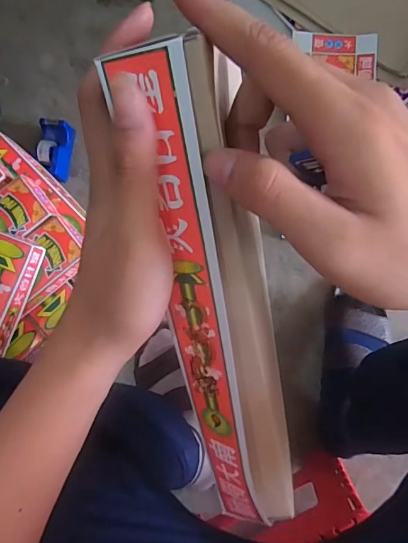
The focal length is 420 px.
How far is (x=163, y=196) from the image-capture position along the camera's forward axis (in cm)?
19.5

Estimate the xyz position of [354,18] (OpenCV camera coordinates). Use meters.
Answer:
(0.278, -0.469, 0.779)

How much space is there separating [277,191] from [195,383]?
139 millimetres

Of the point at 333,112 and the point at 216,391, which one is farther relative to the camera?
the point at 216,391

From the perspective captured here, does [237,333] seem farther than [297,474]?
No

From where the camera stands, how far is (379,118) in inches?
6.06

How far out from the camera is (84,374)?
210 millimetres

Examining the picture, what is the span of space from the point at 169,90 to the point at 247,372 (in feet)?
0.50

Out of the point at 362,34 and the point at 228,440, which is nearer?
the point at 228,440

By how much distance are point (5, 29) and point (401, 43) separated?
75.6 cm

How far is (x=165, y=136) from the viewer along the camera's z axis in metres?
0.18

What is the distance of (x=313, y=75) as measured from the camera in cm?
15.4

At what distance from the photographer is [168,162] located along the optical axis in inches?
7.34

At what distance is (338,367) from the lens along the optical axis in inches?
25.33

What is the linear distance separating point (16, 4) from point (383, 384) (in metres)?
0.94

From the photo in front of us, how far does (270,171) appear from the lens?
6.15 inches

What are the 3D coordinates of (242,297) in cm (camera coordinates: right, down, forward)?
(2.0, 1.3, 21.5)

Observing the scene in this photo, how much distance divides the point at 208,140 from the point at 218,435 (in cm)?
17.8

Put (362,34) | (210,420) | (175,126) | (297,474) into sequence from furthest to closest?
(362,34) > (297,474) > (210,420) > (175,126)

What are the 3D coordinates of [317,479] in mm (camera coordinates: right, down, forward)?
(166, 307, 619)

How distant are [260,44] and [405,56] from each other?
751 millimetres

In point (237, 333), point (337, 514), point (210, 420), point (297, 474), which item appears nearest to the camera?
point (237, 333)

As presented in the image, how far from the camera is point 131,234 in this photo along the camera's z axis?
0.18m
